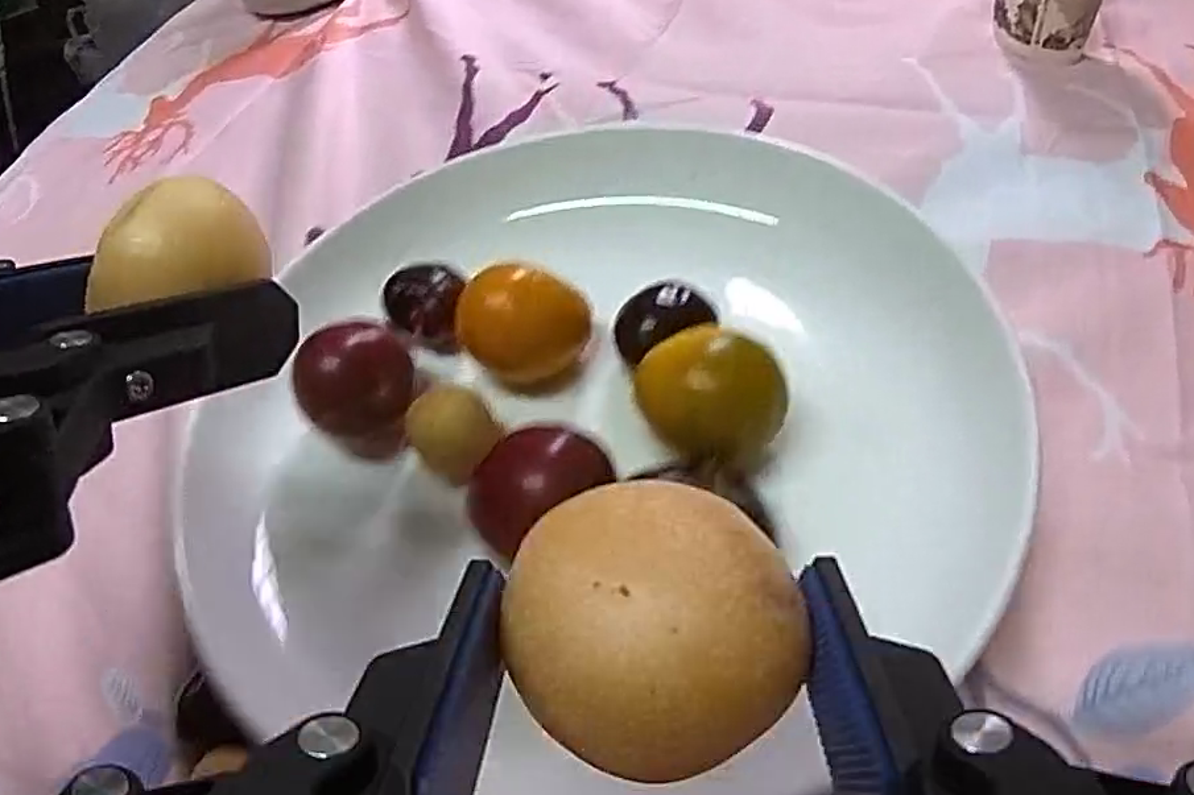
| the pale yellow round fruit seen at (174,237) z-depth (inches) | 5 |
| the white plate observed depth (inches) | 9 |
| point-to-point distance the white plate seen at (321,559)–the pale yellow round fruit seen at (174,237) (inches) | 5 |
